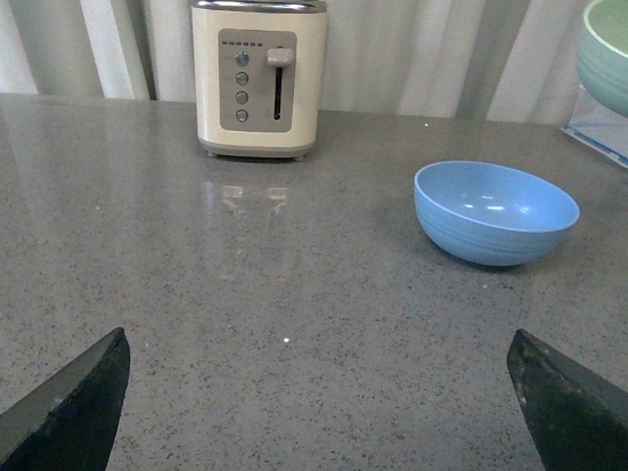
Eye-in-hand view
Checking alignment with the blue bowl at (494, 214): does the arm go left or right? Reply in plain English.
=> To grasp the blue bowl at (494, 214), the jaws have to slide right.
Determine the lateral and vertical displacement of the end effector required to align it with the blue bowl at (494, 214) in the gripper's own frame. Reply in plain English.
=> The alignment correction needed for the blue bowl at (494, 214) in the gripper frame is 20.5 cm right and 11.9 cm down.
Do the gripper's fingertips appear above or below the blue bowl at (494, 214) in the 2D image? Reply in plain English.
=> The gripper's fingertips appear below the blue bowl at (494, 214) in the 2D image.
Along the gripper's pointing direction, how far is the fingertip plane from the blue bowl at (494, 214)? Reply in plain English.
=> Moving straight along its axis, the tool tip reaches the level of the blue bowl at (494, 214) after 31.5 cm.
